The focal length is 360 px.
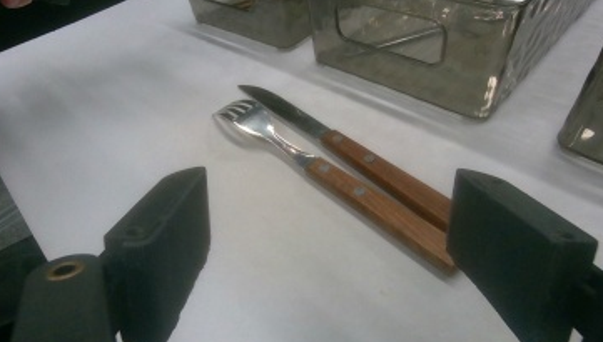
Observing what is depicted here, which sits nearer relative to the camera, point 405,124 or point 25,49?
point 405,124

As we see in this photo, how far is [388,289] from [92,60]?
0.371m

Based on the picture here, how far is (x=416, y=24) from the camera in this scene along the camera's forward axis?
0.743 ft

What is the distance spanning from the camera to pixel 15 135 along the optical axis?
30.0 cm

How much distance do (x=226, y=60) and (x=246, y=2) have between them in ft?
0.181

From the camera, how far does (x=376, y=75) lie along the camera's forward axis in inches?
10.66

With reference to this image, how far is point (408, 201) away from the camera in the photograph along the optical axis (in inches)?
7.62

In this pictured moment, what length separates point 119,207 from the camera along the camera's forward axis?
22.9 cm

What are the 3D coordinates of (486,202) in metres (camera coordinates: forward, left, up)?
(0.084, -0.042, -0.007)

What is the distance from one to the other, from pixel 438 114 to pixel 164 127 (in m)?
0.202

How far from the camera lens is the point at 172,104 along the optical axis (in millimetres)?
301

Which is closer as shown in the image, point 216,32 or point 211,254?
point 211,254

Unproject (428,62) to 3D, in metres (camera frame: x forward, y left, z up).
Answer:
(0.235, -0.082, 0.070)

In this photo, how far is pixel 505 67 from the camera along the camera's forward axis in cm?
21.0

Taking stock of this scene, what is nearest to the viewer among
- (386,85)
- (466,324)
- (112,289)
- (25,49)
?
(112,289)

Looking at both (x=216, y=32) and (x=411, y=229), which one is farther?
(x=216, y=32)

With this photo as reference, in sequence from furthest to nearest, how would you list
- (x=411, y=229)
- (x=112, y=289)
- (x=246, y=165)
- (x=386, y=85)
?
(x=386, y=85)
(x=246, y=165)
(x=411, y=229)
(x=112, y=289)

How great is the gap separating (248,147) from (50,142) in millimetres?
169

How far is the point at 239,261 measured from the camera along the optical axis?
19.2 centimetres

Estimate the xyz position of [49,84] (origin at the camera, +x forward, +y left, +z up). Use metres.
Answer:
(0.353, 0.251, 0.087)

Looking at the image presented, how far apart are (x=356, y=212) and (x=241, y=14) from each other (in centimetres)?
23.9

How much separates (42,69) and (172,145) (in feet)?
0.761

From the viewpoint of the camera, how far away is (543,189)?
0.197 metres
